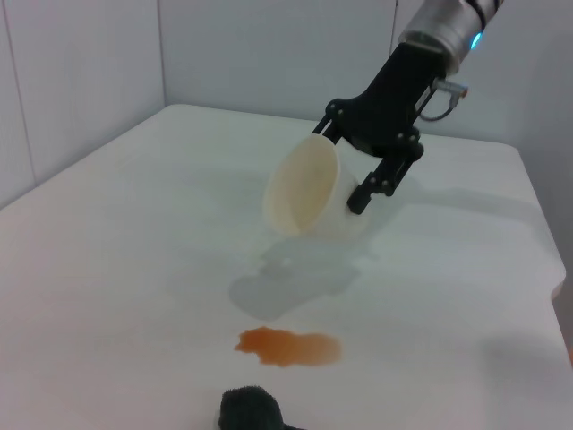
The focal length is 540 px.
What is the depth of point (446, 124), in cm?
91.1
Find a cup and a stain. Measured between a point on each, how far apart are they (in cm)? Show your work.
Cup: pixel (311, 185), depth ≈ 45.7 cm
Stain: pixel (281, 348), depth ≈ 42.5 cm
Difference in the image plane ≈ 13.1 cm
Depth difference = 45.7 - 42.5 = 3.2 cm
Total distance = √(difference in the image plane² + depth difference²) = √(13.1² + 3.2²) = 13.5 cm
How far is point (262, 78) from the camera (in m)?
0.934
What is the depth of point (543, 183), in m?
0.918
